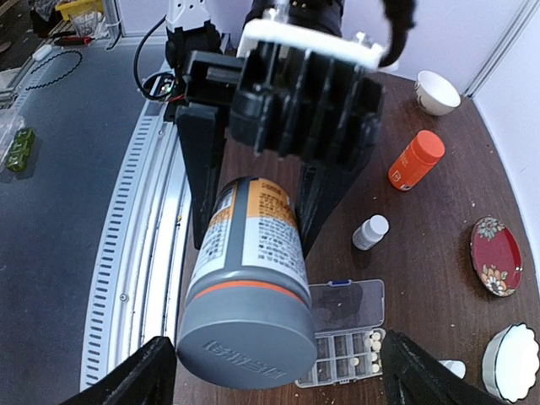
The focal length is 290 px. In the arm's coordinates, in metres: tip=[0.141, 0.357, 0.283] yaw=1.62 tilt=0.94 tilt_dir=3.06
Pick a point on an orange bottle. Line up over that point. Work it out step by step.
Orange bottle: at (424, 151)
Going straight down, the gripper lands at: (278, 353)
Error right in the image ≈ 0.249 m
Error up in the image ≈ 0.248 m
Image right, in the arm's axes = (cos(yaw), sin(yaw)) = (cos(1.62), sin(1.62)) = (-0.049, 0.999)
Image up, in the arm's axes = (-sin(yaw), cos(yaw)) = (-0.999, -0.049)
Move = error right × image right + error up × image up = 0.249 × (-0.049, 0.999) + 0.248 × (-0.999, -0.049) = (-0.260, 0.237) m
Target = tip + move = (0.141, 0.357) + (-0.260, 0.237) = (-0.119, 0.594) m
Distance to move = √((-0.260)² + 0.237²) = 0.352 m
Lined up already (within 0.02 m)? 0.352 ≥ 0.02, so no
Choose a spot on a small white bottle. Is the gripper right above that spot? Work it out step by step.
Small white bottle: at (372, 231)
Going straight down, the gripper lands at: (278, 353)
Error right in the image ≈ 0.161 m
Error up in the image ≈ 0.142 m
Image right, in the arm's axes = (cos(yaw), sin(yaw)) = (cos(1.62), sin(1.62)) = (-0.049, 0.999)
Image up, in the arm's axes = (-sin(yaw), cos(yaw)) = (-0.999, -0.049)
Move = error right × image right + error up × image up = 0.161 × (-0.049, 0.999) + 0.142 × (-0.999, -0.049) = (-0.150, 0.154) m
Target = tip + move = (0.141, 0.357) + (-0.150, 0.154) = (-0.009, 0.511) m
Distance to move = √((-0.150)² + 0.154²) = 0.215 m
Lined up (within 0.02 m)? 0.215 ≥ 0.02, so no
